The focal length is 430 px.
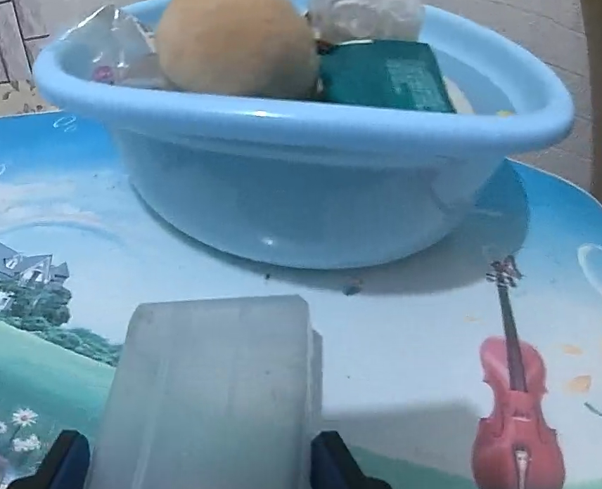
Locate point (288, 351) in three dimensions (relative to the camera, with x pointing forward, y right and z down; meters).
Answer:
(0.121, -0.003, 0.031)

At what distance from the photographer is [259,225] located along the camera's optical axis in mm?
163

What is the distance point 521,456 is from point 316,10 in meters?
0.207

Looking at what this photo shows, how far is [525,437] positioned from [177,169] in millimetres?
168

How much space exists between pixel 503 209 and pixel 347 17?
0.147m

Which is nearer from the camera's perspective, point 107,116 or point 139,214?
point 107,116

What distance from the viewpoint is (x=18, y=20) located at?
621 mm

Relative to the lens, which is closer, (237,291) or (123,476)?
(123,476)

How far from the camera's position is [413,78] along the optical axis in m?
0.154

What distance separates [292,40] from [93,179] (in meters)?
0.191

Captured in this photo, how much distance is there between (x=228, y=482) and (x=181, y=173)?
104 mm

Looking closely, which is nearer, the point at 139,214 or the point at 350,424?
the point at 350,424

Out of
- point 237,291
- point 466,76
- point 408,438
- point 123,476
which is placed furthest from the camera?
point 466,76

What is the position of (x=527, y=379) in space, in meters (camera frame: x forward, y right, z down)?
(0.164, 0.102, 0.052)

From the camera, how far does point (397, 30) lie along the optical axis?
184mm

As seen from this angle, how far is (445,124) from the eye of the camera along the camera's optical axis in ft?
0.347

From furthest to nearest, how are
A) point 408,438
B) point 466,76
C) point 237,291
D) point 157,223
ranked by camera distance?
point 466,76 > point 157,223 > point 237,291 > point 408,438

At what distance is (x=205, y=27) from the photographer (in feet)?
0.334

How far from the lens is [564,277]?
0.215 metres

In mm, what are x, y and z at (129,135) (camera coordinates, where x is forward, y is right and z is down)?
(141, -58, -40)

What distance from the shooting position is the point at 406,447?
138mm

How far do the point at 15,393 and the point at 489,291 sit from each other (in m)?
0.220

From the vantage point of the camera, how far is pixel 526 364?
0.170 m
